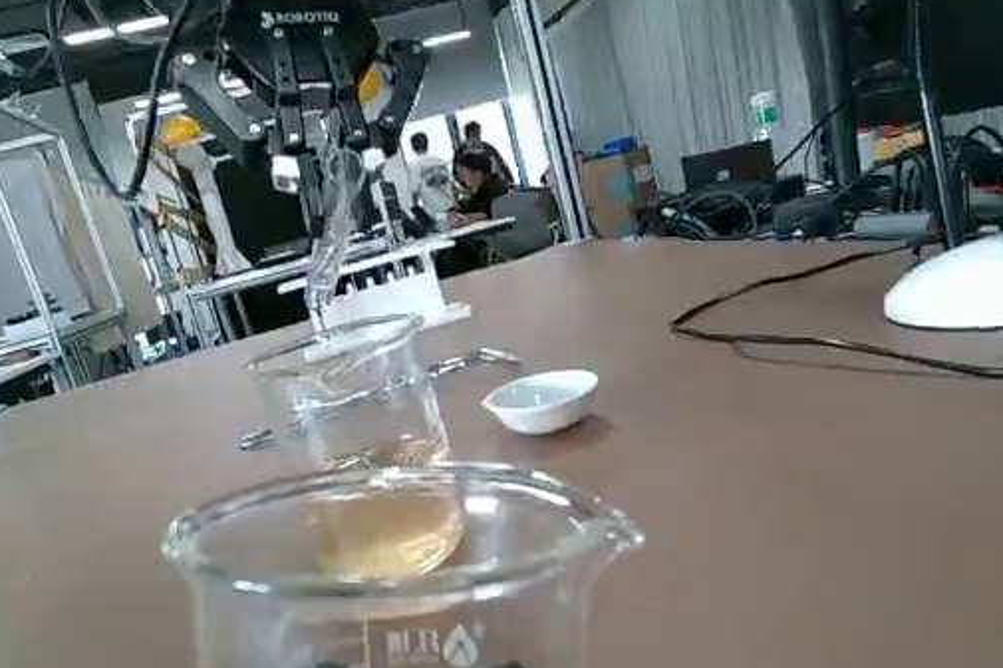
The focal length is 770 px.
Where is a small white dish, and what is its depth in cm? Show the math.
Location: (539, 404)
Opposite edges: (496, 415), (594, 391)
Size in pixels = √((594 − 496)² + (415 − 391)²) = 101 px
Physical size ≈ 5.7 cm
Depth = focal length × physical size / size in pixels = 770 × 5.7 / 101 = 43.5 cm
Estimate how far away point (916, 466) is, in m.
0.301
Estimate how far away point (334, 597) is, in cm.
9.5
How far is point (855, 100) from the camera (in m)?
1.125
